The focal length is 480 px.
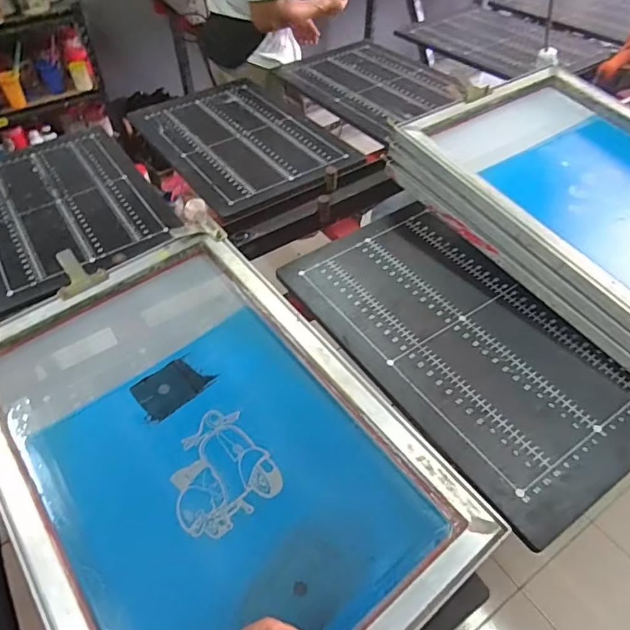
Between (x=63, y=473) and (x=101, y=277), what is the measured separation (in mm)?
320

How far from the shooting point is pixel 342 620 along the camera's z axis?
0.537 meters

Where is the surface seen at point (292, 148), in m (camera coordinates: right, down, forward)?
(-0.061, -0.437, 1.260)

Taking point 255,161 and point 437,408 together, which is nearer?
point 437,408

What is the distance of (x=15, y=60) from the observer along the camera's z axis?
6.591 ft

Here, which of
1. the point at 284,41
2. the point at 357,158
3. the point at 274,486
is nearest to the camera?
the point at 274,486

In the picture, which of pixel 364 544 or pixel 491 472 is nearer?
pixel 364 544

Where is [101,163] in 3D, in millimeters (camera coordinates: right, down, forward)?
(-560, -397, 1229)

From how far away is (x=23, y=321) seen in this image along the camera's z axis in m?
0.730

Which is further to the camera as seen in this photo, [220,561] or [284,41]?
[284,41]

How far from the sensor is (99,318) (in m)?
0.787

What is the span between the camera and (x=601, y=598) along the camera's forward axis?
1.347 meters

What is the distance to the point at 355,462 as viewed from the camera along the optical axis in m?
0.647

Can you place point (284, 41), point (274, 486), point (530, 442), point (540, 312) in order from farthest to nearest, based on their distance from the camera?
1. point (284, 41)
2. point (540, 312)
3. point (530, 442)
4. point (274, 486)

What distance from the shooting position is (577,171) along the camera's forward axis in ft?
3.180

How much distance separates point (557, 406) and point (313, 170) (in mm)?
744

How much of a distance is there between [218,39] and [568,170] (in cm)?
129.3

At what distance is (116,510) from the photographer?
1.944 feet

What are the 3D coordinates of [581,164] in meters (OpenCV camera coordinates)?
(0.524, -0.297, 0.984)

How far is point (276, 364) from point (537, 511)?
392 mm

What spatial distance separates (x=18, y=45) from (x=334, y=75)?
142.8 cm

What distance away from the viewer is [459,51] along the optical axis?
1717mm

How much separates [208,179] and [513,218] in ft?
2.290
